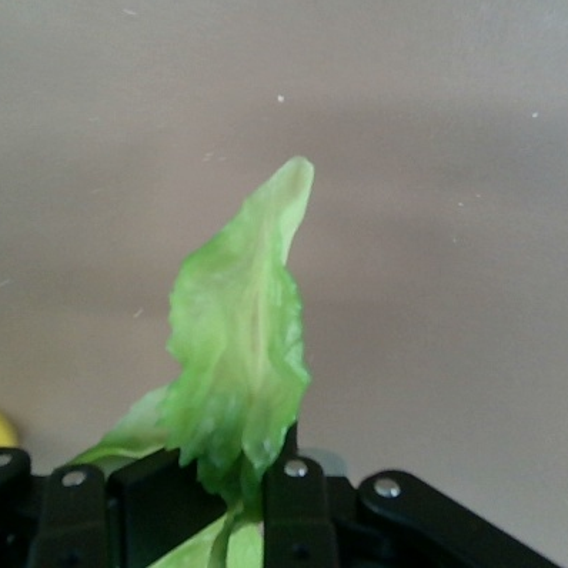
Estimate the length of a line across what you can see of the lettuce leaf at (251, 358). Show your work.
Physical size ≈ 4.0 cm
Edges: (170, 314), (305, 388)
Apparent size = √((305 - 170)² + (388 - 314)²) = 154 px
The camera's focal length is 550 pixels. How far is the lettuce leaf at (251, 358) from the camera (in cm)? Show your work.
Distance from the camera = focal length · physical size / apparent size = 550 · 4.0 / 154 = 14.3 cm
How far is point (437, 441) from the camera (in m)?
0.299
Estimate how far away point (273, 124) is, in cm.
23.6
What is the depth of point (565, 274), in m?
0.267
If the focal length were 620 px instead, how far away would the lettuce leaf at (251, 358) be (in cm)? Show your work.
Distance from the camera = focal length · physical size / apparent size = 620 · 4.0 / 154 = 16.1 cm
